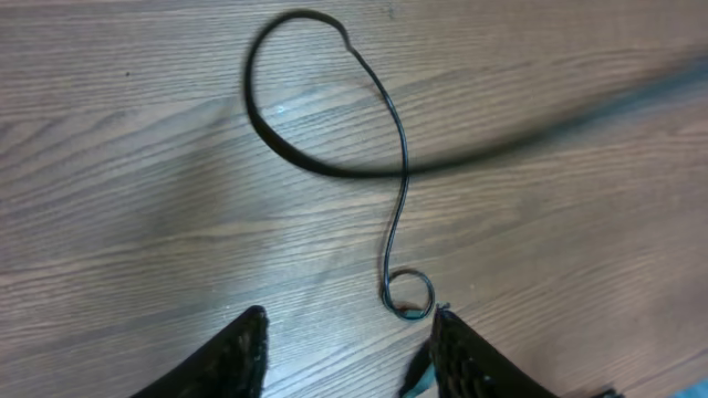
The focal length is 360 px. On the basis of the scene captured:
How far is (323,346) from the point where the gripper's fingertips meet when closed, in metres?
0.330

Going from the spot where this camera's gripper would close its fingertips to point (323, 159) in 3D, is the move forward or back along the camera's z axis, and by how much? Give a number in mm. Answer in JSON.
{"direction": "forward", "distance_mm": 280}

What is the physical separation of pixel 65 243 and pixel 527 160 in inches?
19.65

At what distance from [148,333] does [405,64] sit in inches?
14.86

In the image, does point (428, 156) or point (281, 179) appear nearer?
point (281, 179)

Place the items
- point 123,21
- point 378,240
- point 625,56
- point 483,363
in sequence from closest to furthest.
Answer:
point 483,363 → point 123,21 → point 378,240 → point 625,56

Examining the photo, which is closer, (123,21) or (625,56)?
(123,21)

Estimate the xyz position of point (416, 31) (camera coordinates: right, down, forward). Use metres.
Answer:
(0.066, -0.183, 0.389)

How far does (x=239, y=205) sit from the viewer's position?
14.00 inches

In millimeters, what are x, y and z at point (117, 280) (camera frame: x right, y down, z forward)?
(-221, 75, 331)

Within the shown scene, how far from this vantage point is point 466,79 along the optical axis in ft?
1.355

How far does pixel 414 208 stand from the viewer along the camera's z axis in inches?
16.19

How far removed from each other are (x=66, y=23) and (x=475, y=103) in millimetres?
403

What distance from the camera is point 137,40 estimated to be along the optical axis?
316 mm

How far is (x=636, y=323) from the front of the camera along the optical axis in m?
0.539

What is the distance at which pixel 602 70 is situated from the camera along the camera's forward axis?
1.542 feet

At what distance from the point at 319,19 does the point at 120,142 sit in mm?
221

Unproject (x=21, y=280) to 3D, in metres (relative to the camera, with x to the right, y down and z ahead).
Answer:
(-0.290, 0.070, 0.309)

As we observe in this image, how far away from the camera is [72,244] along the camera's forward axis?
12.50 inches

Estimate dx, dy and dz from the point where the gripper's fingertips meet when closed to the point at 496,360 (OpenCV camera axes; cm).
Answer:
(2.7, -0.4, -2.9)

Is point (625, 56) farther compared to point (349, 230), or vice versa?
point (625, 56)

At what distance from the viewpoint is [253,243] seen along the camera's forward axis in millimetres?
363

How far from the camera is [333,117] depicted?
37.4 cm

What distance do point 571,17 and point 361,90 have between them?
0.297 m

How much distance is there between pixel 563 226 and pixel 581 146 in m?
0.108

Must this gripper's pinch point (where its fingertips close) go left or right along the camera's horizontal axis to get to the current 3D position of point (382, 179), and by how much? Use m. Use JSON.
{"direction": "right", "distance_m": 0.030}

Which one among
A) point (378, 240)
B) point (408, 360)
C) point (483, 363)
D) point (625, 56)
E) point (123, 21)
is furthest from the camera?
point (625, 56)
